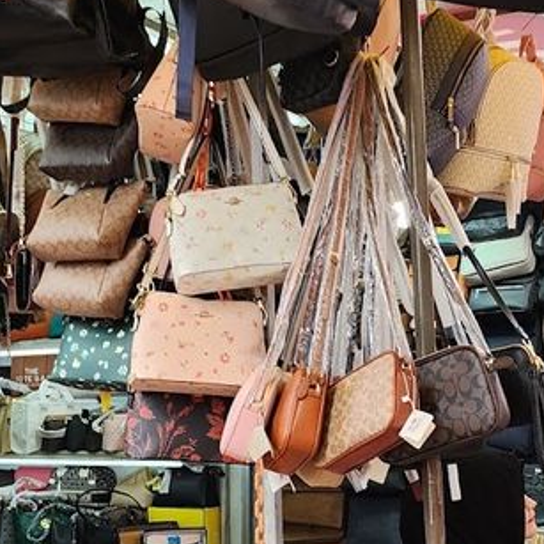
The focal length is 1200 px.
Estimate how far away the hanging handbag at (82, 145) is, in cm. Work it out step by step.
Endpoints: (41, 150), (138, 149)
True span ≈ 22.7 cm
Apparent span = √((138 - 41)² + (150 - 149)²) = 97 px
Depth = focal length · true span / apparent span = 1200 · 22.7 / 97 = 280.8 cm
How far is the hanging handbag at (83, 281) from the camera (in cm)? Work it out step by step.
Endpoints: (32, 299), (142, 268)
True span ≈ 26.7 cm
Apparent span = √((142 - 32)² + (299 - 268)²) = 114 px
Depth = focal length · true span / apparent span = 1200 · 26.7 / 114 = 281.1 cm
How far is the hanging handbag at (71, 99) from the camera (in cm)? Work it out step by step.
Endpoints: (28, 99), (127, 99)
True span ≈ 22.8 cm
Apparent span = 127 - 28 = 99 px
Depth = focal length · true span / apparent span = 1200 · 22.8 / 99 = 276.4 cm
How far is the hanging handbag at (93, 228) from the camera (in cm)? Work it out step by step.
Endpoints: (30, 232), (137, 220)
True span ≈ 25.1 cm
Apparent span = √((137 - 30)² + (232 - 220)²) = 108 px
Depth = focal length · true span / apparent span = 1200 · 25.1 / 108 = 278.9 cm
